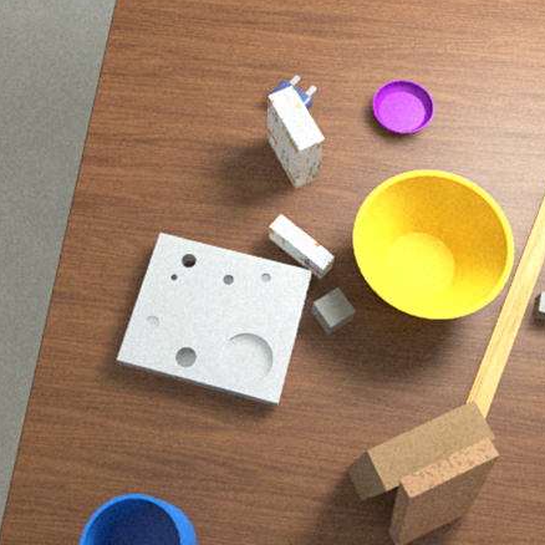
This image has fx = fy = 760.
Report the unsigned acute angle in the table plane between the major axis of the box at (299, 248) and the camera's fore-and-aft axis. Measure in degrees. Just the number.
52

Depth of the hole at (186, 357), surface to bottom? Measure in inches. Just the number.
0.8

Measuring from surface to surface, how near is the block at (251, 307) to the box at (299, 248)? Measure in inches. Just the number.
0.2

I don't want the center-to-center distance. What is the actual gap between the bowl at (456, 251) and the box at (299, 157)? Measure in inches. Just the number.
2.6

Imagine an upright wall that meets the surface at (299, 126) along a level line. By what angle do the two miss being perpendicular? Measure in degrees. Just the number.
0

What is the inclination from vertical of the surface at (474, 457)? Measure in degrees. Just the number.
78

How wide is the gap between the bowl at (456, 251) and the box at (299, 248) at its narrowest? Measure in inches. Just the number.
1.1

